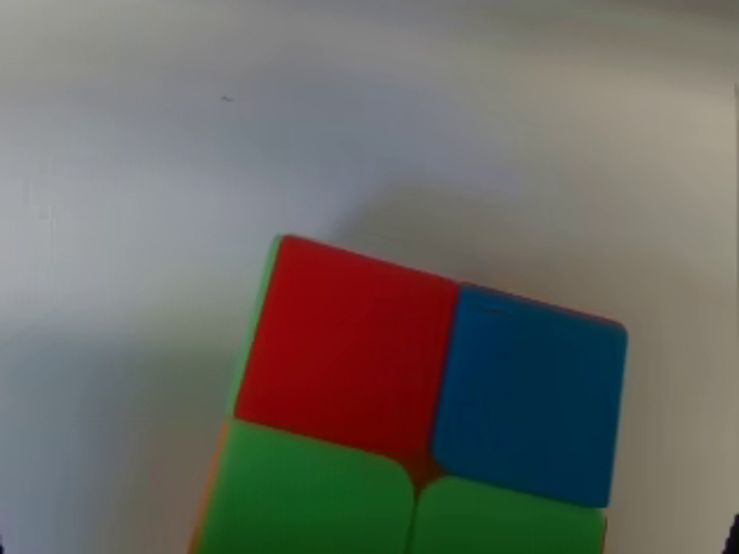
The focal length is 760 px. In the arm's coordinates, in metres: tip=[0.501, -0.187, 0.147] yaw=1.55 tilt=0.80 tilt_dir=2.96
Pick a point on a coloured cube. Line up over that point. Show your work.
Coloured cube: pixel (412, 472)
Where the gripper would land: (363, 516)
Offset right in the image ≈ 0.006 m
Offset up in the image ≈ 0.006 m
Image right, in the arm's axes = (cos(yaw), sin(yaw)) = (cos(1.55), sin(1.55)) = (0.021, 1.000)
Image up, in the arm's axes = (-sin(yaw), cos(yaw)) = (-1.000, 0.021)
Move = offset right × image right + offset up × image up = 0.006 × (0.021, 1.000) + 0.006 × (-1.000, 0.021) = (-0.006, 0.006) m
New position = tip + move = (0.501, -0.187) + (-0.006, 0.006) = (0.495, -0.181) m
Distance to move = √((-0.006)² + 0.006²) = 0.008 m
Lined up before the move (within 0.02 m)? 0.008 < 0.02, so yes
